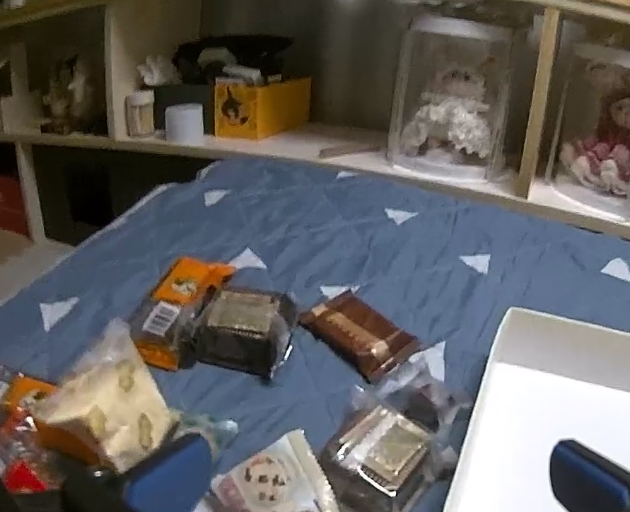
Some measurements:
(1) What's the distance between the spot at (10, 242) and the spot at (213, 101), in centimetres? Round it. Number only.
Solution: 68
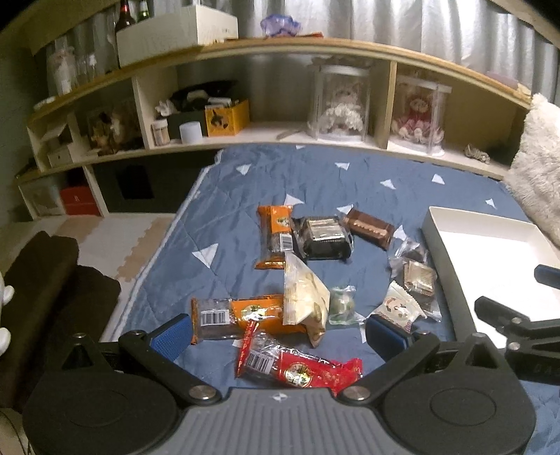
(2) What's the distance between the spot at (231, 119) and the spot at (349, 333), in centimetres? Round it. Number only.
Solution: 66
